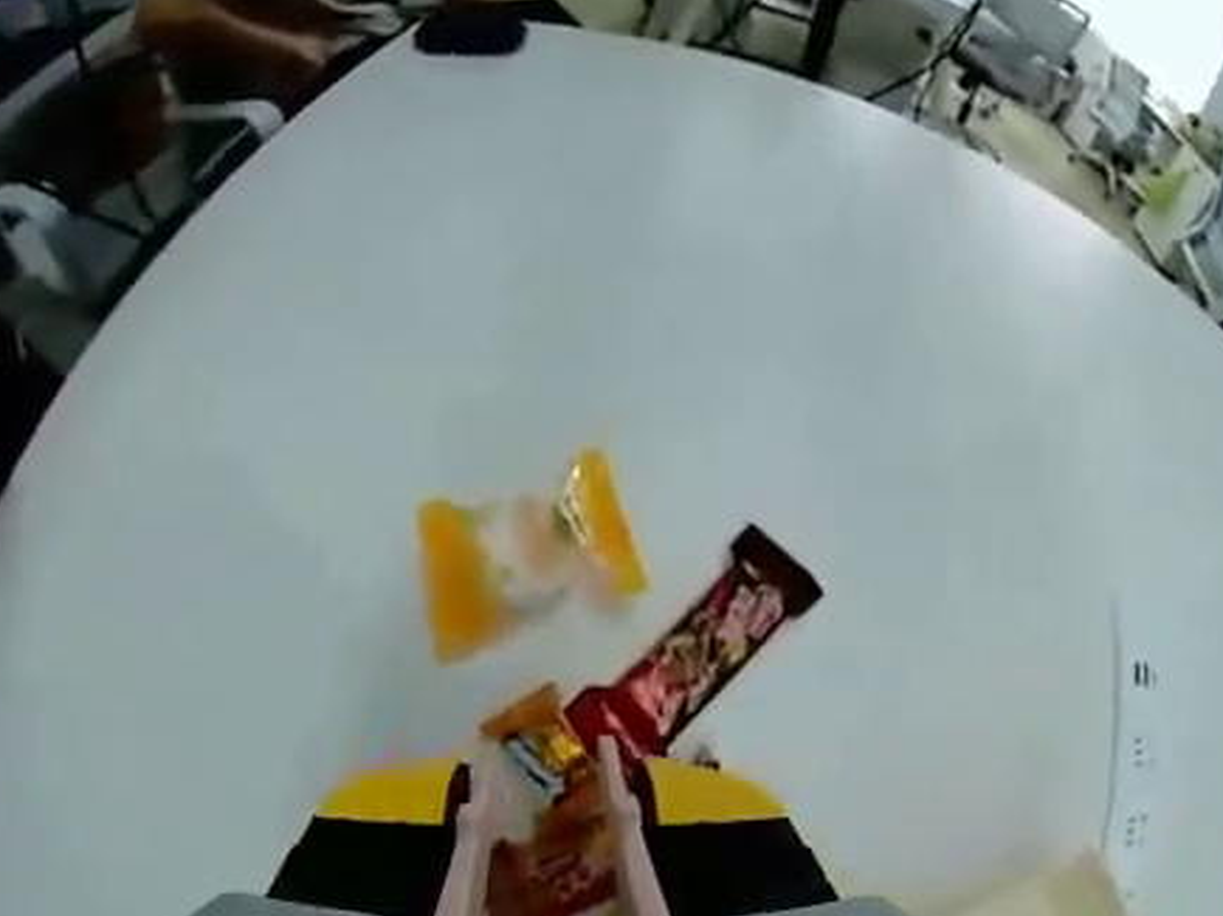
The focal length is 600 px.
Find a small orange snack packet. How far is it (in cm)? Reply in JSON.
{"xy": [500, 562], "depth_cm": 18.7}
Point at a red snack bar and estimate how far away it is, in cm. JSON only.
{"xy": [762, 590], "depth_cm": 19.2}
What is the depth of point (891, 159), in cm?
36.4
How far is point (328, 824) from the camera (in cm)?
7.4
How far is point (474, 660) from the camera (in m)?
0.191
